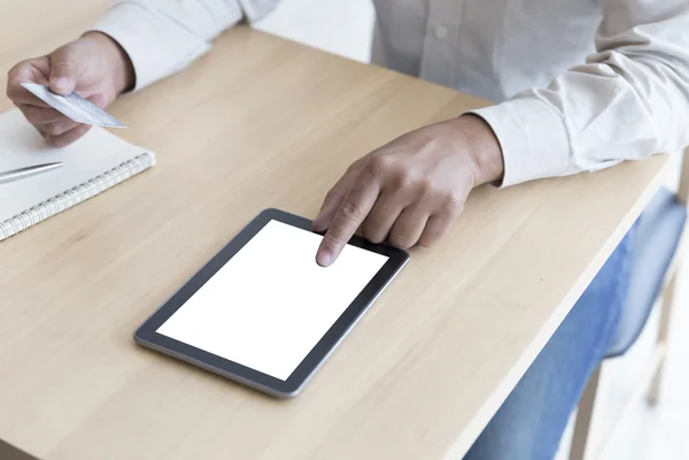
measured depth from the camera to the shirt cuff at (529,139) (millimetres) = 1125
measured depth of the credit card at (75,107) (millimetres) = 1129
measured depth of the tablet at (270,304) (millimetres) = 1015
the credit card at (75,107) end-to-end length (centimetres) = 8.9
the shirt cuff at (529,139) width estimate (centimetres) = 7.3
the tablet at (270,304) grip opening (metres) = 0.119
